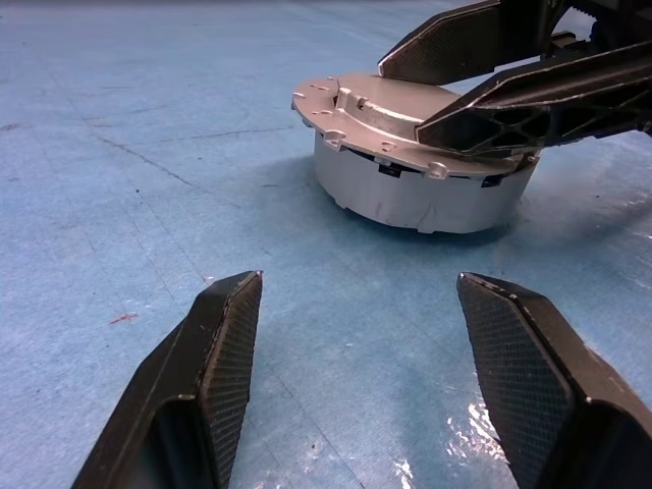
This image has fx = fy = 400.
How much depth separates the motor housing at (423, 195) from the spot at (123, 109) (metres)?
My estimate is 0.089 m.
The spot at (205, 284) and the spot at (565, 93): which of them is farther from the lens?
The spot at (205, 284), it's more distant.
Looking at this photo, what's the depth of the spot at (257, 134) (metres)?
0.221 m.
